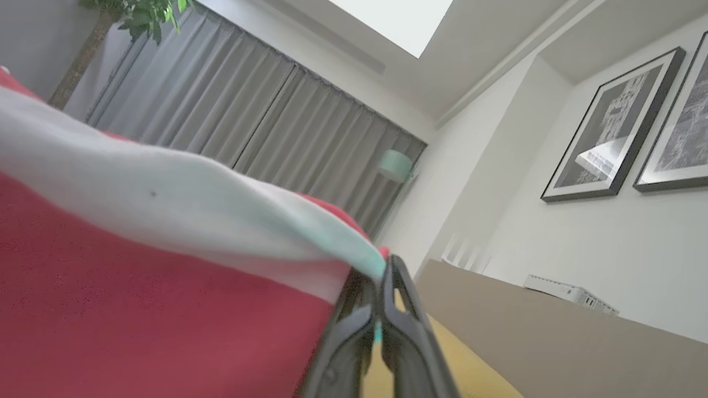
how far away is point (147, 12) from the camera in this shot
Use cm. About 302 centimeters.
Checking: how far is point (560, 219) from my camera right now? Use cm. About 141 centimeters.
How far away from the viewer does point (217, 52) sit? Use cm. About 383 centimeters.
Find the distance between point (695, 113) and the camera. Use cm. About 101 centimeters.
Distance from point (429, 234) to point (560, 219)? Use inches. About 30 inches.
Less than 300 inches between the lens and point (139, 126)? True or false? True.
